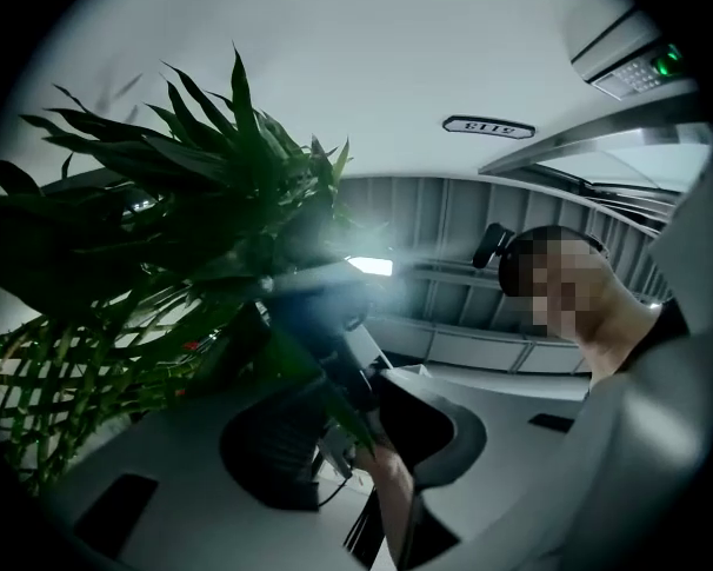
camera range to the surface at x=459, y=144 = 0.51 m.
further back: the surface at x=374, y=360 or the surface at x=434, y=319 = The surface at x=434, y=319.
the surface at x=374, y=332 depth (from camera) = 2.44 m.
